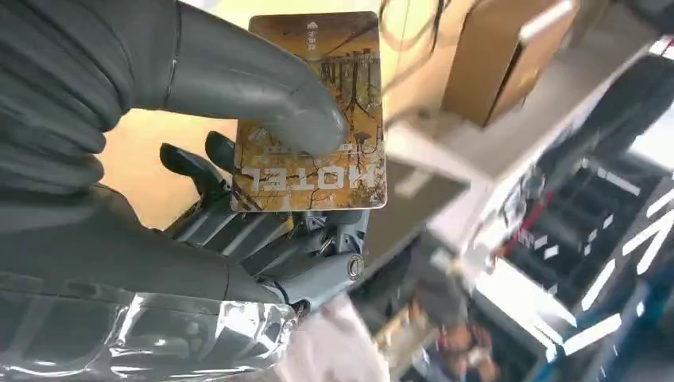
Input: Estimate depth: the surface at (241, 20).
Output: around 0.377 m
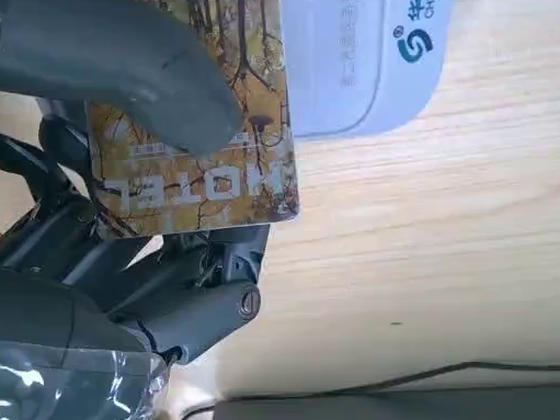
Input: Estimate depth: the surface at (335, 47).
Output: around 0.150 m
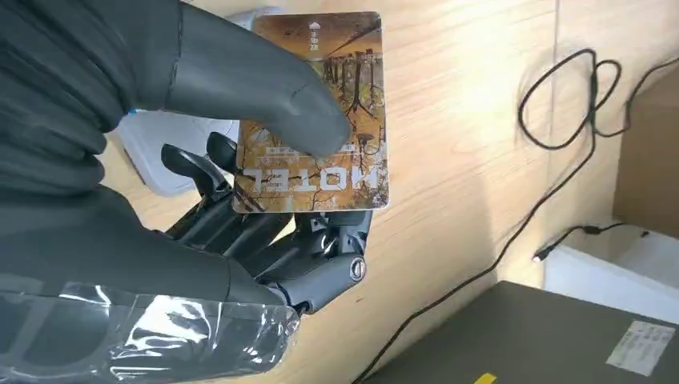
Input: Estimate depth: the surface at (293, 206).
Output: around 0.120 m
